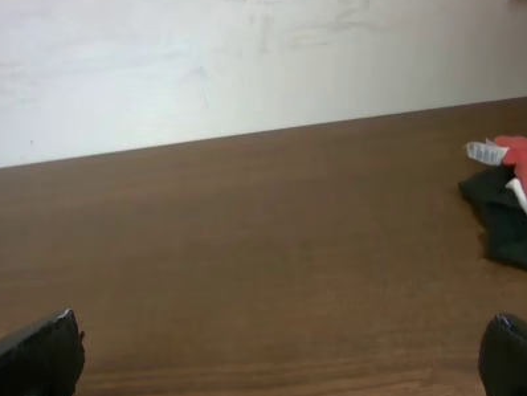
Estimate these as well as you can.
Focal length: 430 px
How big is the sideways gap from the hand to the dark garment near (521, 245), and which way?

0.19 m to the right

Determine if the end effector, advanced 0.13 m along its pointing direction, would still be short of the dark garment near (521, 245).

yes

